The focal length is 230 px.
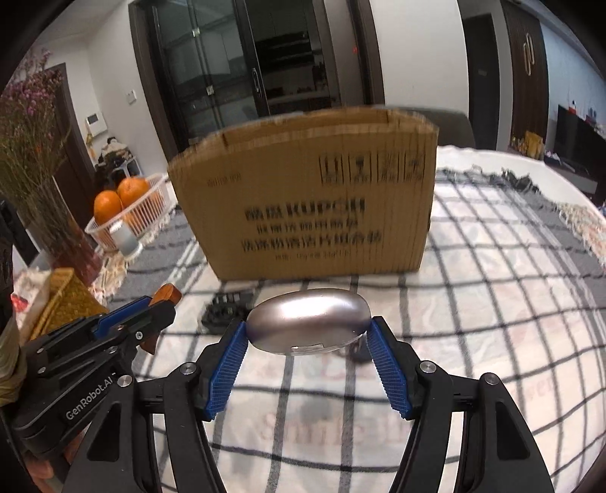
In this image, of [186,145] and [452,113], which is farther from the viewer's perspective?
[186,145]

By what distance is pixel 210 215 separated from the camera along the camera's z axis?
200mm

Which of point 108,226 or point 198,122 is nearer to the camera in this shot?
point 108,226

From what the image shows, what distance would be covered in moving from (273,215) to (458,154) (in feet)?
1.903

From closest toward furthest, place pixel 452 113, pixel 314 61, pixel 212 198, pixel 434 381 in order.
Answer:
pixel 434 381
pixel 212 198
pixel 452 113
pixel 314 61

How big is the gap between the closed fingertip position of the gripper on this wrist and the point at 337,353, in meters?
0.075

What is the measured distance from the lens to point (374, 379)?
163 millimetres

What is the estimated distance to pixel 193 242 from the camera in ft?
1.154

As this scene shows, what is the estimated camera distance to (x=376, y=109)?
0.238 meters

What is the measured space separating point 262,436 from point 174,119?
1.902m

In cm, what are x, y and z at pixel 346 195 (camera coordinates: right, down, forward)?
(3.1, -5.2, 17.6)

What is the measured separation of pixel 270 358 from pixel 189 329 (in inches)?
4.11

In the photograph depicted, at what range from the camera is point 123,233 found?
0.334m

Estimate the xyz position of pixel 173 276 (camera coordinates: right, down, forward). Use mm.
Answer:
(-192, 22, 297)

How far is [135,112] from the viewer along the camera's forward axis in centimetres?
111.2

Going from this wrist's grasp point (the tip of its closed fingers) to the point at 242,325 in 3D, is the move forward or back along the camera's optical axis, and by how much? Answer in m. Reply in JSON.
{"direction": "back", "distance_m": 0.025}

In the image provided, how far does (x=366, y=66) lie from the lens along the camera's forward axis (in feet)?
3.288

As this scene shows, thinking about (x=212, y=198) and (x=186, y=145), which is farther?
(x=186, y=145)

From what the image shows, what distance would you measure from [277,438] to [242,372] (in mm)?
68

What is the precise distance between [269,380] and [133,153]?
6.710ft

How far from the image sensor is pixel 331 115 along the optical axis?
0.251 meters

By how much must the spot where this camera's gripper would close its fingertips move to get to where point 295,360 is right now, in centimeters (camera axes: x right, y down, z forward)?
(-1.0, 4.8, 5.9)

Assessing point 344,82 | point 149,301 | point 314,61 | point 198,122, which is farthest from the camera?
point 314,61

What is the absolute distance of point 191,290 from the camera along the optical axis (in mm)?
270

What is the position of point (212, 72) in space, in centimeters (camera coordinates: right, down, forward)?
(-61.8, -123.8, 106.4)

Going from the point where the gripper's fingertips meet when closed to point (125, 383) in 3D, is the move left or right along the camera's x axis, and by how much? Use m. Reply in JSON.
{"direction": "left", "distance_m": 0.065}

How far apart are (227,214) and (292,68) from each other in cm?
364.0
